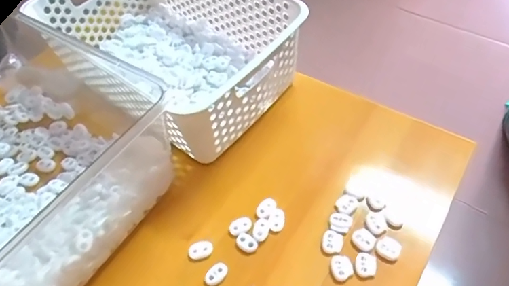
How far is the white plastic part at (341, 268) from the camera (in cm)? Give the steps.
Edges: (341, 255), (341, 282)
True size ≈ 2.6 cm
Apparent size = 282 − 255 = 27 px
Focal length ≈ 440 px
Depth = focal length × true size / apparent size = 440 × 2.6 / 27 = 42.4 cm
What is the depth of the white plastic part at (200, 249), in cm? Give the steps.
Edges: (188, 249), (213, 249)
True size ≈ 2.5 cm
Apparent size = 213 − 188 = 25 px
Depth = focal length × true size / apparent size = 440 × 2.5 / 25 = 44.0 cm
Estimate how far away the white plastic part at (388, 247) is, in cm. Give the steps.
Edges: (376, 242), (400, 254)
True size ≈ 2.5 cm
Apparent size = √((400 − 376)² + (254 − 242)²) = 27 px
Depth = focal length × true size / apparent size = 440 × 2.5 / 27 = 40.7 cm
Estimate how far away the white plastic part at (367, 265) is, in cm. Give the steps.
Edges: (365, 252), (365, 279)
True size ≈ 2.5 cm
Apparent size = 279 − 252 = 27 px
Depth = focal length × true size / apparent size = 440 × 2.5 / 27 = 40.7 cm
